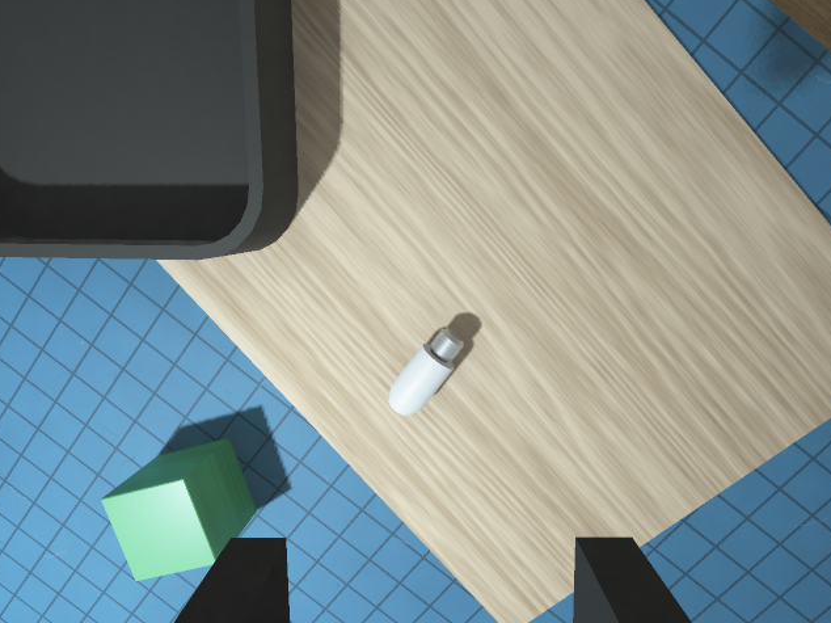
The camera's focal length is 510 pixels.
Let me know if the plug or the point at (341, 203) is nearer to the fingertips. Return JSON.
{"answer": "plug"}
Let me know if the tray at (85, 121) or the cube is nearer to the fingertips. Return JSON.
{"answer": "cube"}
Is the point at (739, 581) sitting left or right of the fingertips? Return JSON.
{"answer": "right"}
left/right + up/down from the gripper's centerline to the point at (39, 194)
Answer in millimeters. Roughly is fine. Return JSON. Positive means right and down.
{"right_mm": -207, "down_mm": -93}
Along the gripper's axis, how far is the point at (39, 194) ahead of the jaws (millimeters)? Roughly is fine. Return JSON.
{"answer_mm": 182}
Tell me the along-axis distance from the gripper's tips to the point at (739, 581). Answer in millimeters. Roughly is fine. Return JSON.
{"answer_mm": 164}
